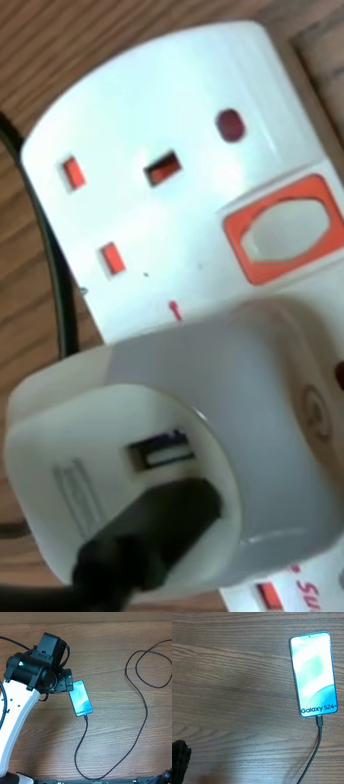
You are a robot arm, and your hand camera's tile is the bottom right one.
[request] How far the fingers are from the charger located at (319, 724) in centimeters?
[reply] about 26.6 centimeters
